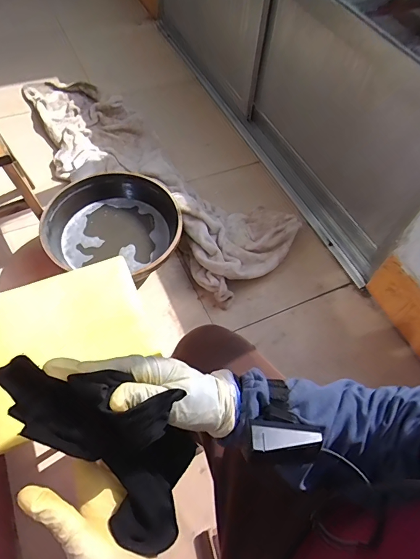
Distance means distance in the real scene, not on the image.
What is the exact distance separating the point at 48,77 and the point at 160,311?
3.946 ft

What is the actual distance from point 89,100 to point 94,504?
154.6 cm

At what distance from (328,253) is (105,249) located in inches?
27.37

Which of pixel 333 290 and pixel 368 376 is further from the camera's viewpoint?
pixel 333 290

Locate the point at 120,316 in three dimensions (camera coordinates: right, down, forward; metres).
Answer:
(-0.172, 0.072, 0.729)

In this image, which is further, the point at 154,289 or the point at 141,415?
the point at 154,289

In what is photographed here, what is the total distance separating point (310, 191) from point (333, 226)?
17.4 centimetres

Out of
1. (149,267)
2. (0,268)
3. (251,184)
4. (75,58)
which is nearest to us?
(149,267)

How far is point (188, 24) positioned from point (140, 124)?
2.005 ft

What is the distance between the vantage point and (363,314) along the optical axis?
111.8 cm

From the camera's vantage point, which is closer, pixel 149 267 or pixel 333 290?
pixel 149 267

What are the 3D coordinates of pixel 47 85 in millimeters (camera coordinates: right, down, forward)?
(-673, -806, 1577)

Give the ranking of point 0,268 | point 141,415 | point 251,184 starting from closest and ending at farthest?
point 141,415 < point 0,268 < point 251,184

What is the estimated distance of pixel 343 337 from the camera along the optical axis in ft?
3.543

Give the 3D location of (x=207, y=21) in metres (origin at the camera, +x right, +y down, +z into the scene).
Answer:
(-0.009, -1.041, 1.534)

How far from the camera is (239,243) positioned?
46.16 inches

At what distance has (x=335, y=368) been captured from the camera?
1.045 meters

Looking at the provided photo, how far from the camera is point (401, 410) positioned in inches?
14.34

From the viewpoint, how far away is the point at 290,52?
119.0 centimetres

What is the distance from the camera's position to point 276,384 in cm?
39.0

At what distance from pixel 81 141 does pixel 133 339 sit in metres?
0.966

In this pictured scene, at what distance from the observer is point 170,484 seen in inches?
15.08

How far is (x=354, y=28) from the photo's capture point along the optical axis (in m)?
0.936
